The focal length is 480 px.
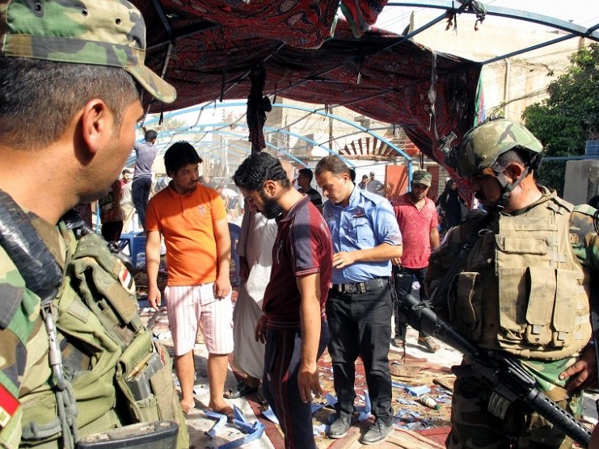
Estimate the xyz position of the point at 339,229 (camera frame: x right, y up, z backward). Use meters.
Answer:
(0.32, -0.04, -3.83)

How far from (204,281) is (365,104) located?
460 cm

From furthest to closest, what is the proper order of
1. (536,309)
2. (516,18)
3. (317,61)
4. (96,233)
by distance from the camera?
1. (317,61)
2. (516,18)
3. (536,309)
4. (96,233)

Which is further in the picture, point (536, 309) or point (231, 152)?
point (231, 152)

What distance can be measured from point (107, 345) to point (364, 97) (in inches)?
246

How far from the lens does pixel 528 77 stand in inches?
959

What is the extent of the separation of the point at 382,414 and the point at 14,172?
127 inches

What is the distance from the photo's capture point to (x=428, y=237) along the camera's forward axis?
18.4ft

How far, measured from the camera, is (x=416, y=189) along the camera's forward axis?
5.66 m

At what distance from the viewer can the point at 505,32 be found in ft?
85.7

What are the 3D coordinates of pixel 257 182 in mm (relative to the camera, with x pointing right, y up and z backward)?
(-234, 236, -2664)

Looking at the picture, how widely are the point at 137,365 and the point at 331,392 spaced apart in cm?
343

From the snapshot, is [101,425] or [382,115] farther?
[382,115]

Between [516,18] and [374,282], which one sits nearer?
[374,282]

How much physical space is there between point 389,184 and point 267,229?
1491 cm

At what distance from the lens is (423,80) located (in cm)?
596

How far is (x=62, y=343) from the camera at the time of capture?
3.25 feet

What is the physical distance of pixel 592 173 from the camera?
36.8 feet

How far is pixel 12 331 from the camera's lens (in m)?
0.78

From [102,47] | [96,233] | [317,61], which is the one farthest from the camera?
[317,61]

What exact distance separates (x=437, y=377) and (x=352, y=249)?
180 cm

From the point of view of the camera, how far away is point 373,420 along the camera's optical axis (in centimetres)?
384

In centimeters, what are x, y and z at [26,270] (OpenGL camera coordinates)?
(-48, -8, -83)
